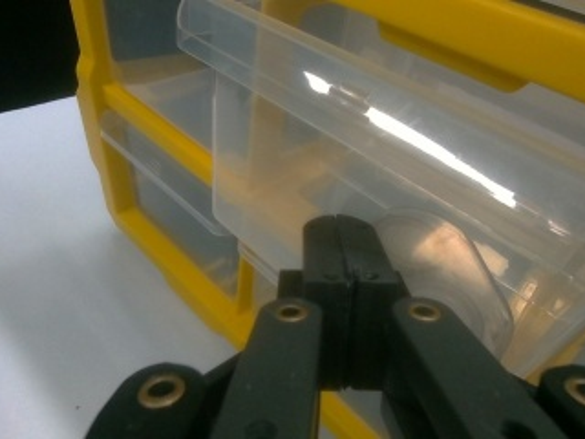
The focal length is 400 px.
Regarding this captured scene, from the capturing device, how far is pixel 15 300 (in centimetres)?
25.2

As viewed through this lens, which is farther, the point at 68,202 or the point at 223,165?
the point at 68,202

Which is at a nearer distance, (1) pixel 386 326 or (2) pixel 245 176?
(1) pixel 386 326

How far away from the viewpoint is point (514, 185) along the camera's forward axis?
7.3 centimetres

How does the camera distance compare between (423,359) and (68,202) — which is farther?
(68,202)

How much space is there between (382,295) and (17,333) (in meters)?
0.246

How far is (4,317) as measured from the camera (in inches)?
9.58

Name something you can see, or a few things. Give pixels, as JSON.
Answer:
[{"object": "clear drawer", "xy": [423, 172]}]

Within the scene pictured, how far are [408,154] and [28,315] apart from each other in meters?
0.258

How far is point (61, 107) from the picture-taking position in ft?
1.367

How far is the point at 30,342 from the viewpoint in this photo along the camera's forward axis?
234 millimetres

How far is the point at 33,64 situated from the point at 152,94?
0.289 metres

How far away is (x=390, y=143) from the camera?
85 mm

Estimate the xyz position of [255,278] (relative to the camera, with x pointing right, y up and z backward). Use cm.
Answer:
(-2.0, -3.2, -21.4)

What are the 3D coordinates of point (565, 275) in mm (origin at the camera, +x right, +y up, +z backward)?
(53, -11, -76)

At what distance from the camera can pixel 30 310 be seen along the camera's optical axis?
0.249 meters

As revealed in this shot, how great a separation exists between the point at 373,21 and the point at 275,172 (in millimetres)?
63

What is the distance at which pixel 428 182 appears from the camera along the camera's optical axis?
0.275 ft
